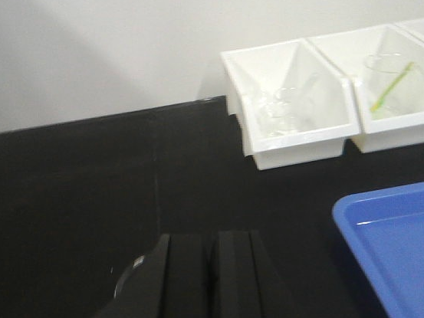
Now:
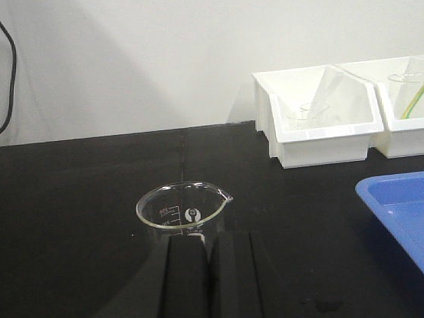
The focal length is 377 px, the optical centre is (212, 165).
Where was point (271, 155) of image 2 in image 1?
[245, 153]
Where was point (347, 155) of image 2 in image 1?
[322, 154]
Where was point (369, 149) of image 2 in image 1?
[345, 142]
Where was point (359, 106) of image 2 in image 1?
[335, 102]
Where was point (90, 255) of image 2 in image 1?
[71, 300]
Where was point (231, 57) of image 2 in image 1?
[197, 31]
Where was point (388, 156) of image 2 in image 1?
[363, 151]
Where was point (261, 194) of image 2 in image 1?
[238, 207]
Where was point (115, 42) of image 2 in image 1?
[64, 21]
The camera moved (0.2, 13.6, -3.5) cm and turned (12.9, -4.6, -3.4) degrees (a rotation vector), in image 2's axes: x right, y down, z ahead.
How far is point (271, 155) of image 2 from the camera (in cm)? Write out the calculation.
Same point in image 1: (245, 153)
Lens distortion: small
Without the rotation = (245, 153) rotated by (-12.9, 4.6, 3.4) degrees = (275, 242)
Shift in y = 242 − 155 = 87 px
Pixels from centre = 242 − 165 = 77 px
Depth = (focal length × move down − pixels from centre × move ahead) / shift = (377 × 13.6 − 77 × (-3.5)) / 87 = (5127.2 − (-269.5)) / 87 = 5396.7 / 87 = 62.0 cm
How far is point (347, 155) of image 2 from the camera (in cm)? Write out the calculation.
Same point in image 1: (322, 154)
Lens distortion: small
Without the rotation = (322, 154) rotated by (-12.9, 4.6, 3.4) degrees = (356, 249)
Shift in y = 249 − 155 = 94 px
Pixels from centre = 249 − 165 = 84 px
Depth = (focal length × move down − pixels from centre × move ahead) / shift = (377 × 13.6 − 84 × (-3.5)) / 94 = (5127.2 − (-294)) / 94 = 5421.2 / 94 = 57.7 cm
